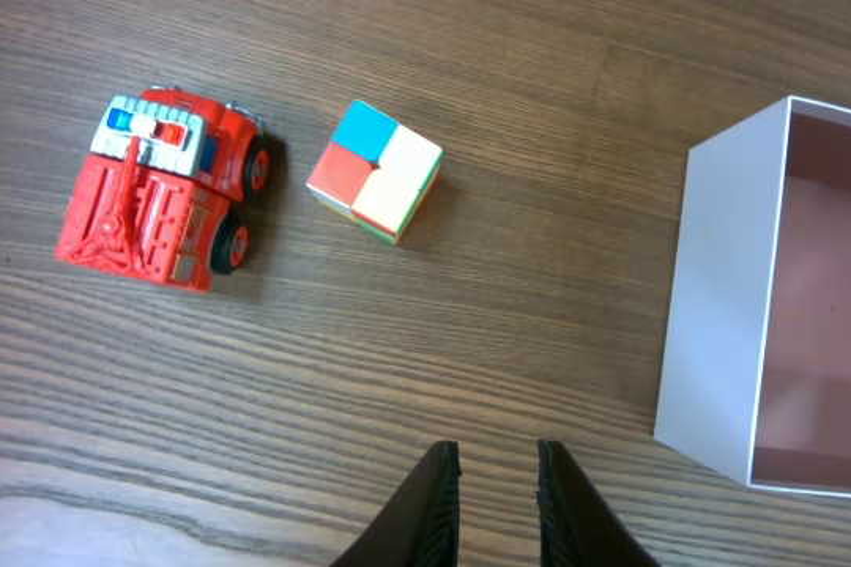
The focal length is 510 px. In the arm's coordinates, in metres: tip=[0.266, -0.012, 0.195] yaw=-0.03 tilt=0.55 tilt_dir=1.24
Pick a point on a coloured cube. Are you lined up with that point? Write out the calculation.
Coloured cube: pixel (371, 178)
Going straight down, the gripper lands at: (437, 363)
Error right in the picture ≈ -0.037 m
Error up in the picture ≈ 0.094 m
Picture right, in the arm's axes = (cos(yaw), sin(yaw)) = (cos(-0.03), sin(-0.03)) = (1.000, -0.030)
Picture up, in the arm's axes = (-sin(yaw), cos(yaw)) = (0.030, 1.000)
Move = error right × picture right + error up × picture up = -0.037 × (1.000, -0.030) + 0.094 × (0.030, 1.000) = (-0.034, 0.095) m
Target = tip + move = (0.266, -0.012) + (-0.034, 0.095) = (0.232, 0.083) m
Length of the move = √((-0.034)² + 0.095²) = 0.101 m
Lined up (within 0.02 m)? 0.101 ≥ 0.02, so no
